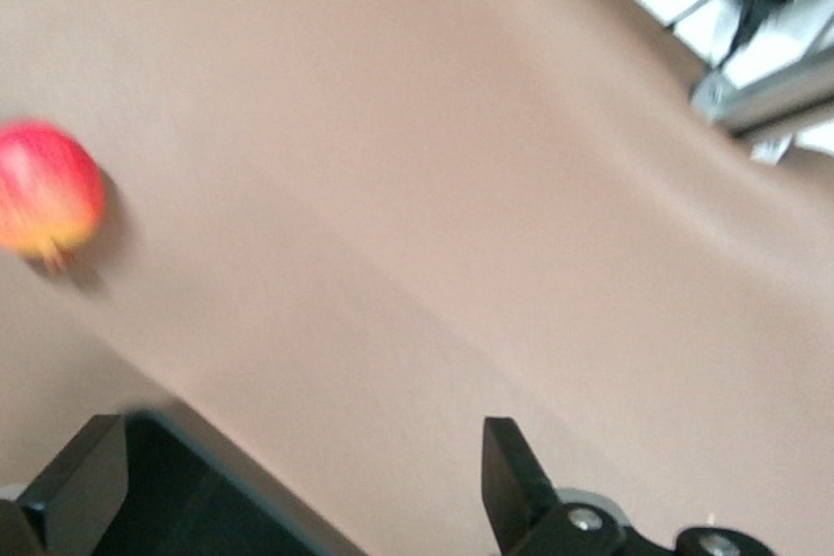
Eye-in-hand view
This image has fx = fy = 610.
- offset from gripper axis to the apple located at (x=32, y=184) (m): left 0.162, up 0.068
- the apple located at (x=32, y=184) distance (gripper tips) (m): 0.250
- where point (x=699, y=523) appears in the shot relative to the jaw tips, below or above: below
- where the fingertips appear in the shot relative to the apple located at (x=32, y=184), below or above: below
